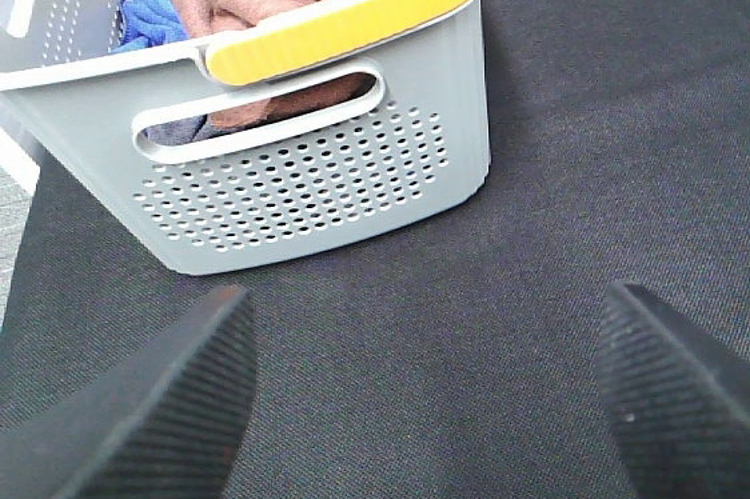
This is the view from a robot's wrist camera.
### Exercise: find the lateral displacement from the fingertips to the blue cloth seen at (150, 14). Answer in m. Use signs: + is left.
0.195

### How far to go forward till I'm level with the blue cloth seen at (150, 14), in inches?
15.4

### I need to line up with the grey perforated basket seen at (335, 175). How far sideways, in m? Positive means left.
0.046

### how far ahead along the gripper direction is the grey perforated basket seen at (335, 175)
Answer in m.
0.239

